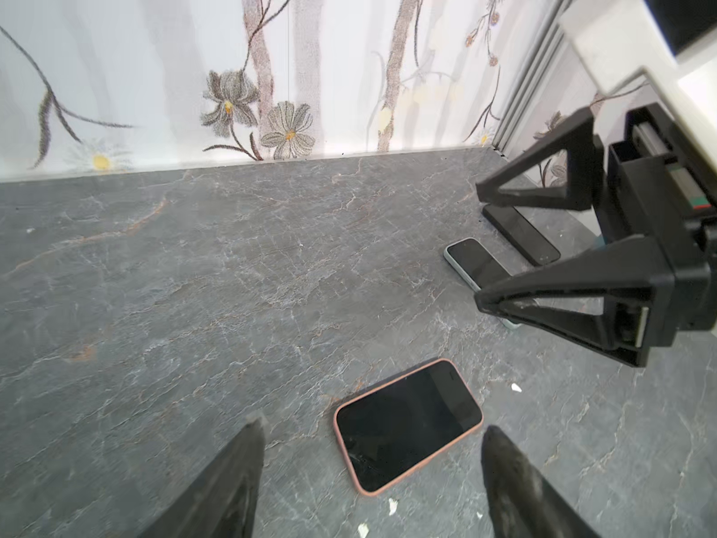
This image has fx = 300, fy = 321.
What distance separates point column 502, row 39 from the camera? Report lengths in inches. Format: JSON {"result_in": 25.2}
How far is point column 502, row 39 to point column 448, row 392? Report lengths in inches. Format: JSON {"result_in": 28.0}
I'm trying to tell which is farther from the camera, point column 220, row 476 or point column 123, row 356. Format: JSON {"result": "point column 123, row 356"}
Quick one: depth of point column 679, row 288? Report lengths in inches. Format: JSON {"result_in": 4.0}
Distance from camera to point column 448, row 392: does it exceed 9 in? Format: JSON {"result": true}
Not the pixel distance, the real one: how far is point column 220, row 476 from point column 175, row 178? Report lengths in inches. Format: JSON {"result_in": 19.4}
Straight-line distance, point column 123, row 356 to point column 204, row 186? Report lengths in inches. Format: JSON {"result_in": 10.2}
